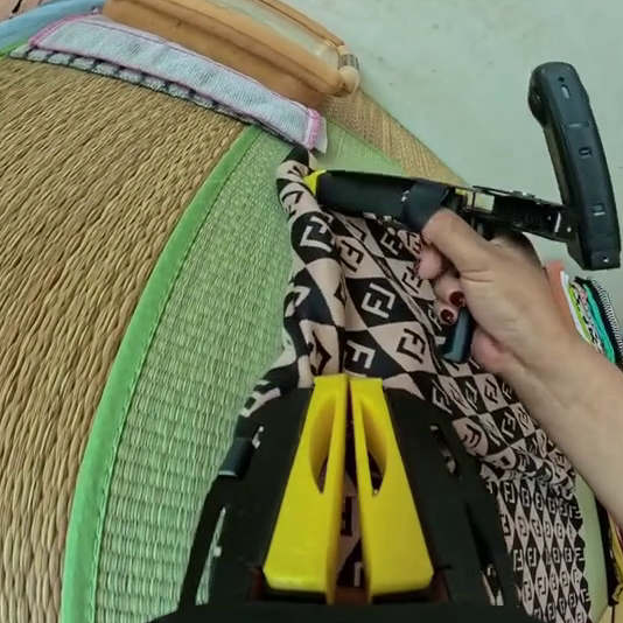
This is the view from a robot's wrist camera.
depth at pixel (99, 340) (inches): 6.0
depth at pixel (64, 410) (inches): 4.8
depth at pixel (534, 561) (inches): 9.4
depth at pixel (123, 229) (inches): 7.7
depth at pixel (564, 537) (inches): 12.1
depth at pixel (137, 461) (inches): 5.1
